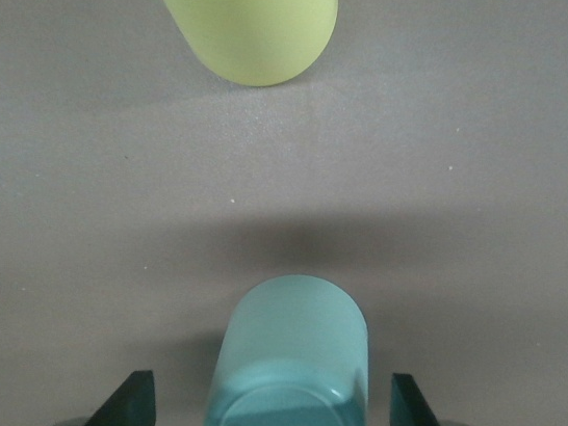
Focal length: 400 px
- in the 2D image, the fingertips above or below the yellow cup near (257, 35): below
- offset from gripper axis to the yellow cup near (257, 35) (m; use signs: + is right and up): [-0.006, +0.135]
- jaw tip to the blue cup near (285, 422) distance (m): 0.038
